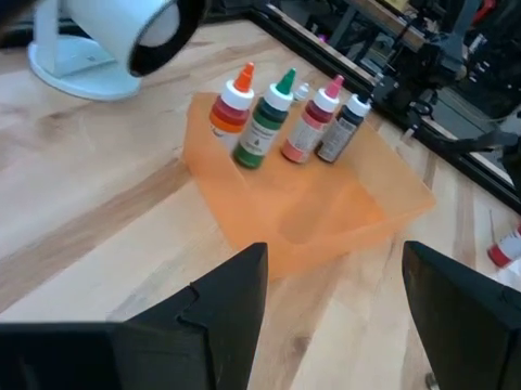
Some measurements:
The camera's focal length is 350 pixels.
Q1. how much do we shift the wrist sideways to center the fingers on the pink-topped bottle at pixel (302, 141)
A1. About 1.6 cm to the left, I think.

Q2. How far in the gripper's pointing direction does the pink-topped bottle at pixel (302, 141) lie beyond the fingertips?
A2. Roughly 33.0 cm ahead of the tips.

